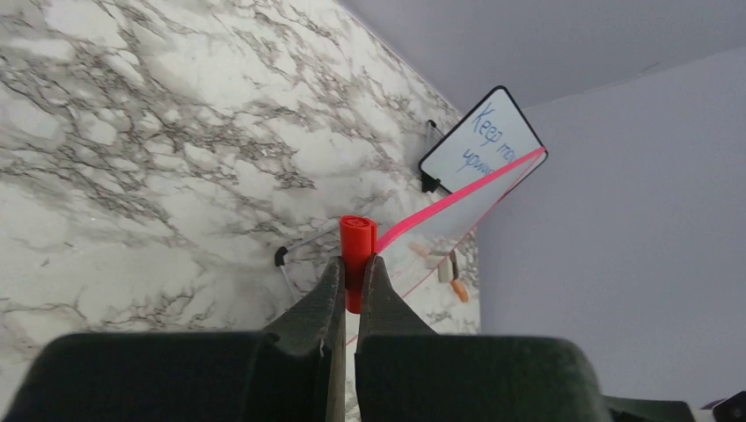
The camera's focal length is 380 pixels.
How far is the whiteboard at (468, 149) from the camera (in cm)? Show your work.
Actual size ≈ 21.5 cm
Opposite edges: (429, 175), (523, 114)
Size in the image = √((523 − 429)² + (175 − 114)²) = 112 px
Distance = focal length × actual size / size in the image = 380 × 21.5 / 112 = 72.9 cm
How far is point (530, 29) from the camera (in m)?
0.710
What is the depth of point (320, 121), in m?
0.552
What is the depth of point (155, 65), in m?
0.372
